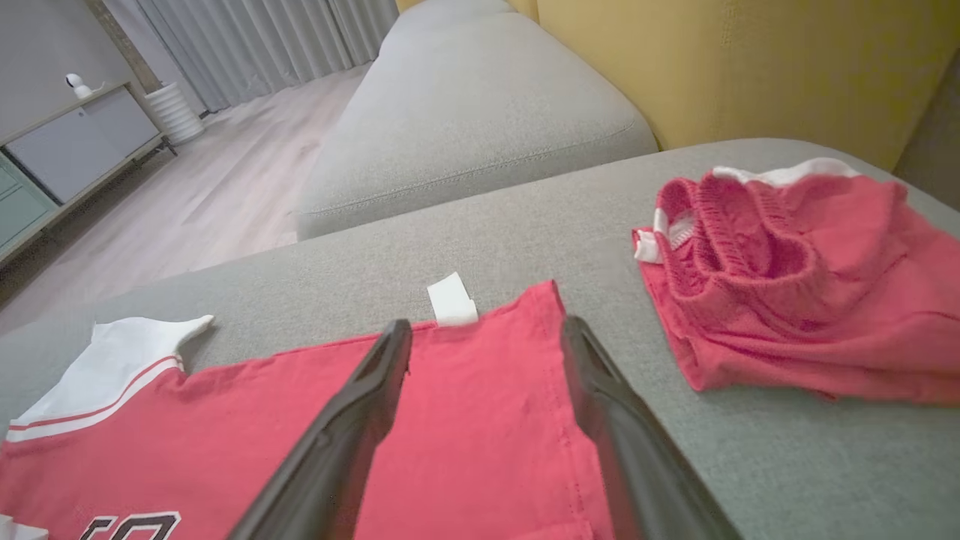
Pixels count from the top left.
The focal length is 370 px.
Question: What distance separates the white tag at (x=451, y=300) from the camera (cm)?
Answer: 25.4 cm

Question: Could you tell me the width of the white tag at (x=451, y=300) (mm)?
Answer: 26 mm

